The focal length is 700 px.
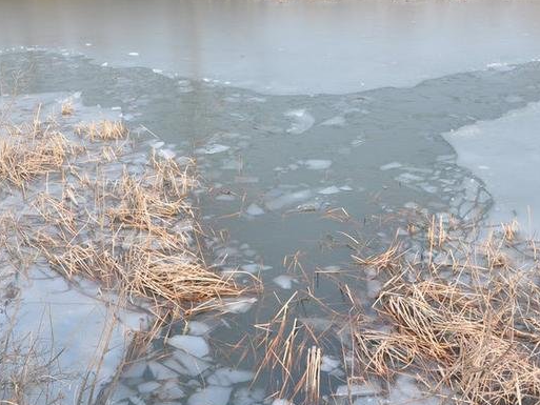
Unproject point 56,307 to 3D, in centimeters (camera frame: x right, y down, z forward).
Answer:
(-115, 57, 369)

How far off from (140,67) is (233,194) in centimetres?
344

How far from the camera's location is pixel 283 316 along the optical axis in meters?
3.63

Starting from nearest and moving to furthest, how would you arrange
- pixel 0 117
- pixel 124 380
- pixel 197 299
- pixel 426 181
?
pixel 124 380, pixel 197 299, pixel 426 181, pixel 0 117

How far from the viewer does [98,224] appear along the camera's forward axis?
15.1 ft

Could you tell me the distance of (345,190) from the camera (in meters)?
4.93

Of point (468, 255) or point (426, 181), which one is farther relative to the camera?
point (426, 181)

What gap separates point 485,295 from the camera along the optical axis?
3738 millimetres

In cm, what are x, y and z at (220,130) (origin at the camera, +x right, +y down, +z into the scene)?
(-43, -62, 601)

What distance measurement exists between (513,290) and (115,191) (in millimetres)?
2692

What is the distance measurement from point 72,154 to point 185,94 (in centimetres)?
166

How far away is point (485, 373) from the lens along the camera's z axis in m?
3.06

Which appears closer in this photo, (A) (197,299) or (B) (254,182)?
(A) (197,299)

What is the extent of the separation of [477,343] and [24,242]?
2669 millimetres

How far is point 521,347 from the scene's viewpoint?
347cm

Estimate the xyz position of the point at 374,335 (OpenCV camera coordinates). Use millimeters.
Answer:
(501, 644, 3490)

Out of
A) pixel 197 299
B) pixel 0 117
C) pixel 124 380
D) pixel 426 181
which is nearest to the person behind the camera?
pixel 124 380

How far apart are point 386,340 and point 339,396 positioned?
1.34 feet

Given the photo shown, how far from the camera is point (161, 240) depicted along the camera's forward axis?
14.2ft

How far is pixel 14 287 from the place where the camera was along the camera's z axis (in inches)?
148

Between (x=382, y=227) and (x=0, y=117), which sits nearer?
(x=382, y=227)

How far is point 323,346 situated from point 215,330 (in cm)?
56

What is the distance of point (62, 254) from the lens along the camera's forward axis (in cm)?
416
